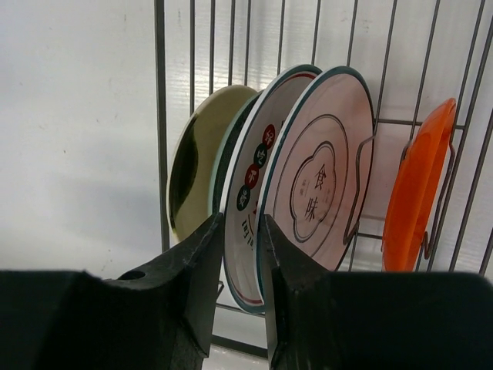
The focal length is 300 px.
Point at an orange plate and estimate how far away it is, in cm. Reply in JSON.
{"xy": [420, 171], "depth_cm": 17.2}
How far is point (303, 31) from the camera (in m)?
0.277
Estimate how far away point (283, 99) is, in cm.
18.0
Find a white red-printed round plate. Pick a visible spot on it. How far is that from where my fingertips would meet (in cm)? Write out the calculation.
Where the fingertips would meet: pixel (241, 221), depth ≈ 14.9 cm
White red-printed round plate: pixel (271, 109), depth ≈ 17.2 cm
Forward = object depth - fingertip depth = 17.2 - 14.9 = 2.3 cm
Right of the fingertips ≈ 1.6 cm
Down from the fingertips ≈ -6.1 cm
Distance = sqrt(forward^2 + right^2 + down^2) = sqrt(2.3^2 + 1.6^2 + (-6.1)^2) = 6.7 cm
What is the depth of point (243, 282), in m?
0.183
